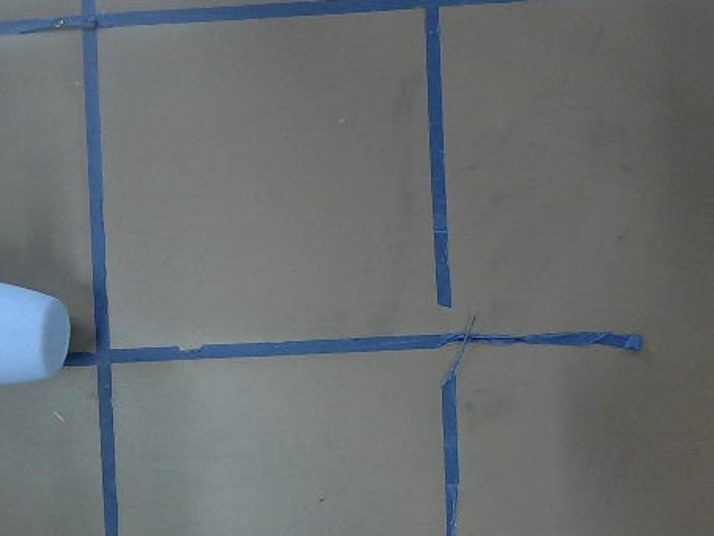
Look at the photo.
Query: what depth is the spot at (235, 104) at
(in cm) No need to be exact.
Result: 52 centimeters, roughly.
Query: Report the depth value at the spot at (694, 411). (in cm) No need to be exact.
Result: Close to 50 centimeters.
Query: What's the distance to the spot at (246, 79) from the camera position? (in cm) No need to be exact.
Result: Looks like 52 centimeters.
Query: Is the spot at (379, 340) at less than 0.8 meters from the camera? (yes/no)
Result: Yes
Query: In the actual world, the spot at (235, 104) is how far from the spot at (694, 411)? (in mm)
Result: Approximately 384 millimeters.
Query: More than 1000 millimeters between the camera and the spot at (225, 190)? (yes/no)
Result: No
